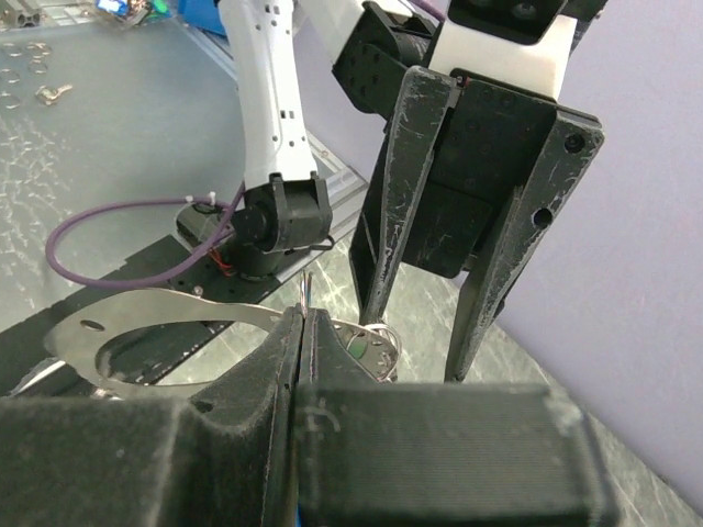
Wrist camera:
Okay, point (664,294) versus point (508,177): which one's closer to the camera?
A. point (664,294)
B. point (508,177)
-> B. point (508,177)
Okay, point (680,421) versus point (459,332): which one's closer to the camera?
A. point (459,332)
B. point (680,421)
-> A. point (459,332)
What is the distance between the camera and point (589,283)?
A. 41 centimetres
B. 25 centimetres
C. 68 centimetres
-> C. 68 centimetres
